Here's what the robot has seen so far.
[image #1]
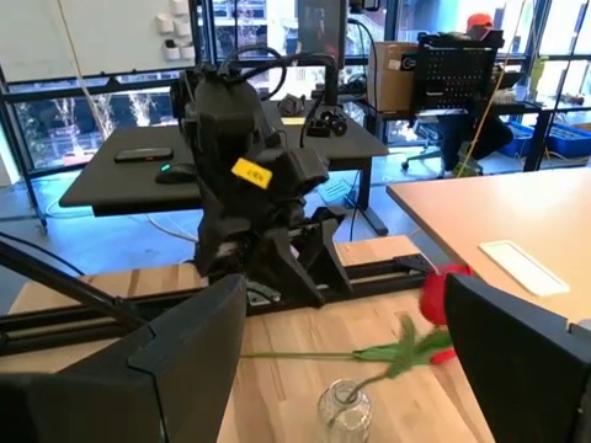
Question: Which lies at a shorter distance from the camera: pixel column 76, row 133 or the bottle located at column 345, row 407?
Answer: the bottle located at column 345, row 407

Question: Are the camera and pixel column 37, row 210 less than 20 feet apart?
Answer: yes

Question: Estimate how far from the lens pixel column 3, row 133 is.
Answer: ~9.3 feet

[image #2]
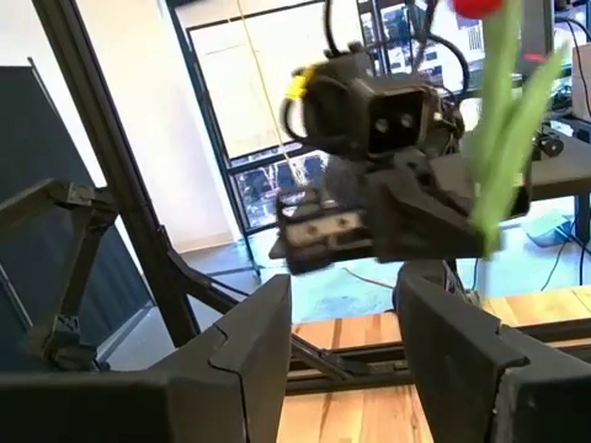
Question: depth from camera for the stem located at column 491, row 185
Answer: ~0.6 feet

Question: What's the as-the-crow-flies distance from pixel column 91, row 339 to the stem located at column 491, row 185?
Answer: ~8.9 feet

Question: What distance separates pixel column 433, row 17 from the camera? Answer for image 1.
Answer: ~11.3 feet

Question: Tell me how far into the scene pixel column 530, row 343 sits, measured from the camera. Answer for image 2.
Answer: ~0.2 feet

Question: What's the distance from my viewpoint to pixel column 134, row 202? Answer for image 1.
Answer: ~3.0 feet

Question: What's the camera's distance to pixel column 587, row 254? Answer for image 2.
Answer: ~7.1 feet

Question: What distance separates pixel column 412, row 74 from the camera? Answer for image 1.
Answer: ~7.3 feet

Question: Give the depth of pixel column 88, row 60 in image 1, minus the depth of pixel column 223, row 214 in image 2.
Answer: -2.9 feet

